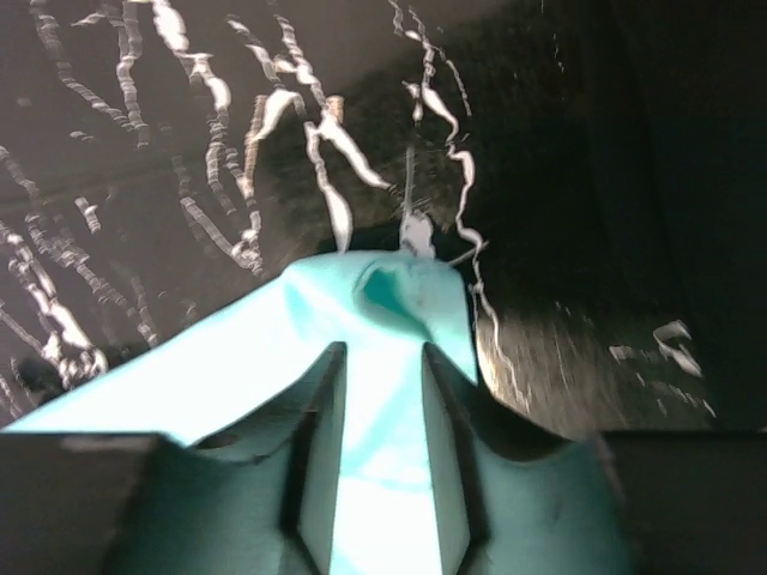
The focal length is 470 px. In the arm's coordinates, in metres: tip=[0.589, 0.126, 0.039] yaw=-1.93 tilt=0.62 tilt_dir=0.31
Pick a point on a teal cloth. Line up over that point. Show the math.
Teal cloth: pixel (381, 302)
Where the gripper would land: (394, 340)
Offset right in the image ≈ -0.004 m
Offset up in the image ≈ 0.013 m
Image right, in the arm's axes = (cos(yaw), sin(yaw)) = (cos(-1.93), sin(-1.93)) = (-0.352, -0.936)
Image up, in the arm's axes = (-sin(yaw), cos(yaw)) = (0.936, -0.352)
Move = offset right × image right + offset up × image up = -0.004 × (-0.352, -0.936) + 0.013 × (0.936, -0.352) = (0.014, -0.001) m
New position = tip + move = (0.589, 0.126) + (0.014, -0.001) = (0.603, 0.125) m
Distance to move = √(0.014² + (-0.001)²) = 0.014 m
Lined up to begin with (within 0.02 m)? 0.014 < 0.02, so yes
